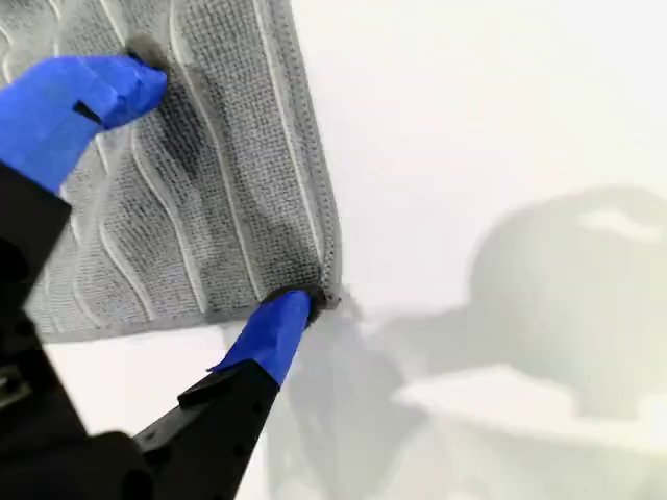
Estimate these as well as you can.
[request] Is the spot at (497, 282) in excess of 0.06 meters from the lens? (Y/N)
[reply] Y
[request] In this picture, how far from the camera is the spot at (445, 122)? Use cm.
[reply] It's roughly 12.8 centimeters from the lens.
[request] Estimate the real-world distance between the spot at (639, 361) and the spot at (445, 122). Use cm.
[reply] Roughly 8.2 centimeters in a straight line.
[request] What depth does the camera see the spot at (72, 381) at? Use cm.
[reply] About 20.7 centimeters.
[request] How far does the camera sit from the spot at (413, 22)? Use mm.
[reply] It's 124 millimeters away.
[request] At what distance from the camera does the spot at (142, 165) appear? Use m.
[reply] Somewhere near 0.160 meters.
